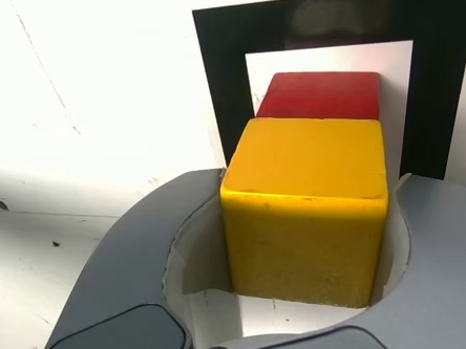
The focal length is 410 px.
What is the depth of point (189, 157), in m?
0.204
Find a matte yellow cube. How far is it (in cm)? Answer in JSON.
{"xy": [304, 187], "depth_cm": 9.8}
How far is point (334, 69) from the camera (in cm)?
15.7
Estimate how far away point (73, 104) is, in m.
0.200
